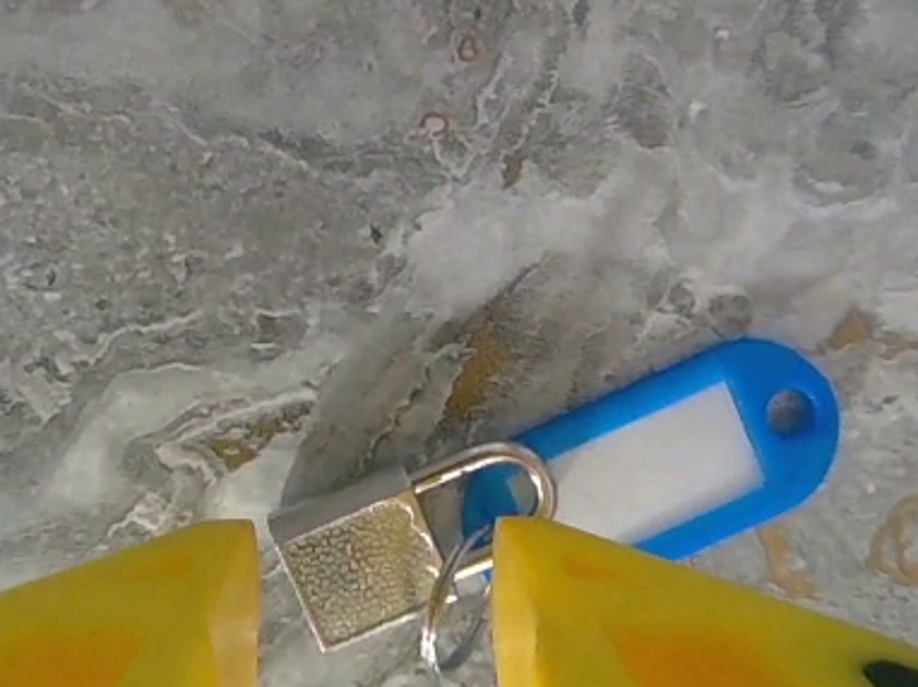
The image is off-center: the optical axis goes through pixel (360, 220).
Q: Using the camera's axis convention (x right, y down, z forward), give the vector in cm that goes from the gripper's fingertips to the small brass padlock.
A: (-0.1, 0.6, 2.1)
Q: Determine where the blue key tag lies with respect to the gripper's fingertips, reporting x, y, z in cm with camera axes x right, y down, z forward.
A: (4.3, -0.7, 2.5)
